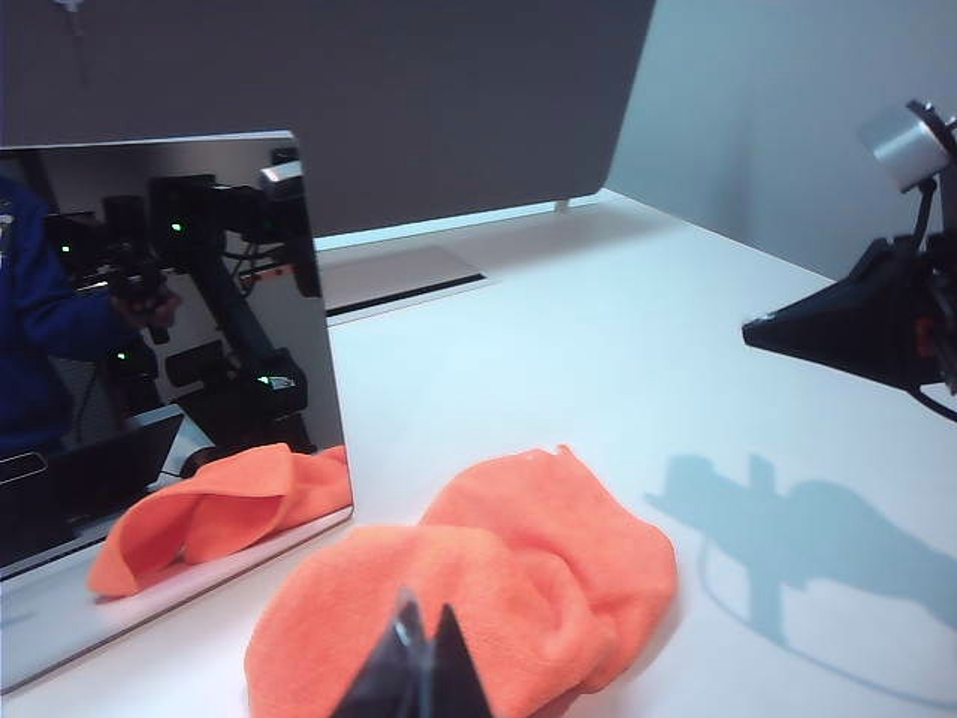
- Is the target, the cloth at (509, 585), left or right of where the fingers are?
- Right
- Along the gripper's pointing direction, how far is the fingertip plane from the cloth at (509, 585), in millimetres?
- 176mm
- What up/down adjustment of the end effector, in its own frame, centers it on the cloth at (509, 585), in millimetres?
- Down: 181mm
